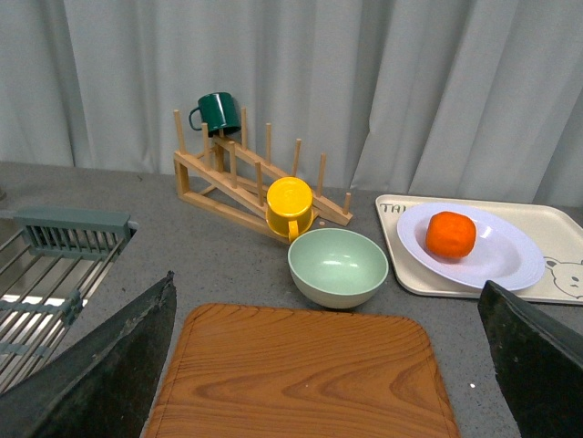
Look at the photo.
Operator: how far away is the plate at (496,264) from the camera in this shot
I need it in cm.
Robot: 59.1 cm.
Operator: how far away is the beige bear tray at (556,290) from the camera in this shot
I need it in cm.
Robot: 54.8 cm.
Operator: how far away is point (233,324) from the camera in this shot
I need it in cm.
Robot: 44.6 cm.
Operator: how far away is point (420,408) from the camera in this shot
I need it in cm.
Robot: 37.1 cm.
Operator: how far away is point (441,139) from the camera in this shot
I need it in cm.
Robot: 69.6 cm.
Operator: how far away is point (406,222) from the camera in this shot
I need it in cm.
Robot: 64.2 cm.
